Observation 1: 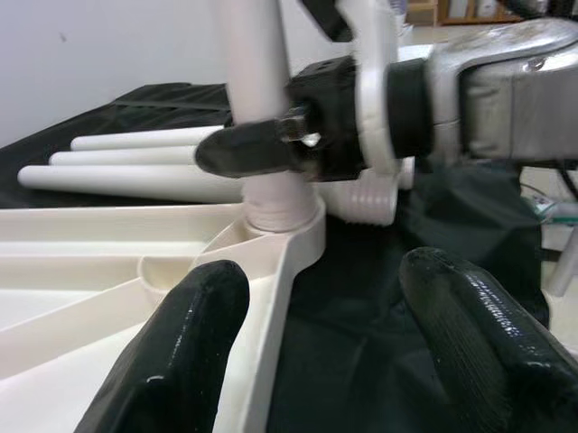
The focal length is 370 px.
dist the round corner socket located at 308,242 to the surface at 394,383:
100mm
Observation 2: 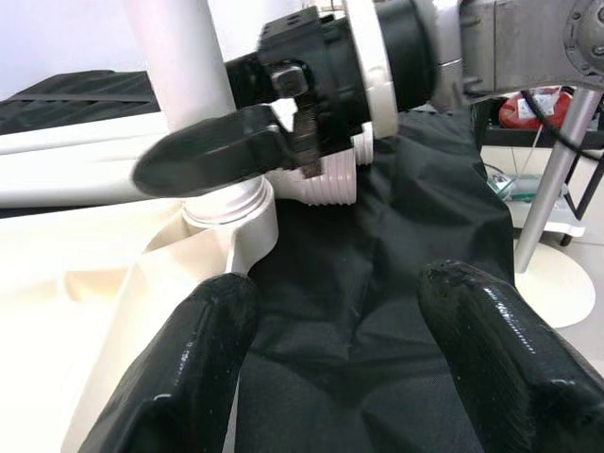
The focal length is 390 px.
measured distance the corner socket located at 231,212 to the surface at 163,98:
64mm
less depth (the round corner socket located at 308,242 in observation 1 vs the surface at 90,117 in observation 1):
the round corner socket located at 308,242 in observation 1
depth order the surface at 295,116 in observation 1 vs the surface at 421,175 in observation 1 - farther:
the surface at 421,175 in observation 1
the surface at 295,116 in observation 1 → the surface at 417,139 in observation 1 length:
58mm
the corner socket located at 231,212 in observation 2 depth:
199mm
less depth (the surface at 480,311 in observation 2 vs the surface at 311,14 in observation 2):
the surface at 480,311 in observation 2
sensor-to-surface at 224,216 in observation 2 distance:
199mm
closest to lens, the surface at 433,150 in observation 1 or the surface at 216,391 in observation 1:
the surface at 216,391 in observation 1
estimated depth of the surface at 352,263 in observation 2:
224mm
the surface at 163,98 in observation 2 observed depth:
181mm
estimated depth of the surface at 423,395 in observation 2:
158mm
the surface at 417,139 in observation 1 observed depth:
170mm
